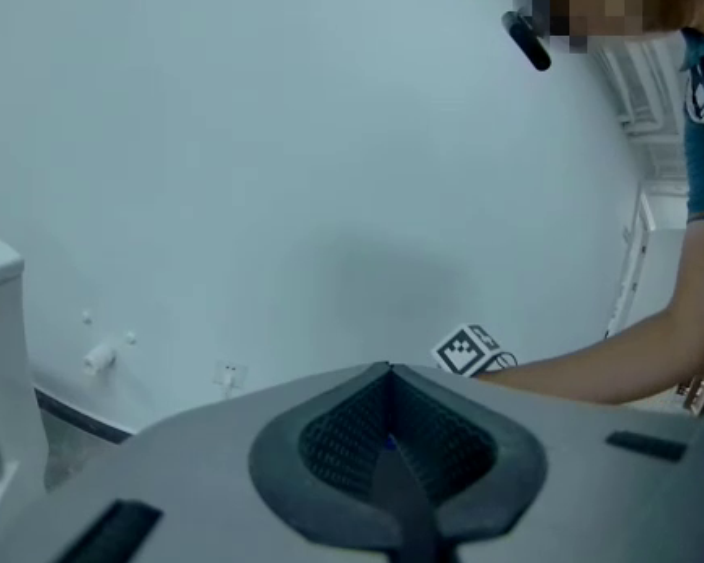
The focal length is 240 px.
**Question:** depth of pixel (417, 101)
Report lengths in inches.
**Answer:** Somewhere near 23.6 inches.

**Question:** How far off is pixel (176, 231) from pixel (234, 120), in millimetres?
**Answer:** The distance is about 308 millimetres.

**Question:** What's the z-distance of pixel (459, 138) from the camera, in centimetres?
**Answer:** The camera is 66.6 centimetres from pixel (459, 138).

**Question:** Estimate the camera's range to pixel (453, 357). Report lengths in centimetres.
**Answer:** 34.7 centimetres, roughly.

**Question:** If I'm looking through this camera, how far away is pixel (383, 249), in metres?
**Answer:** Roughly 0.709 metres from the viewpoint.

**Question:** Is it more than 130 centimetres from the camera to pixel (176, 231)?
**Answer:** no

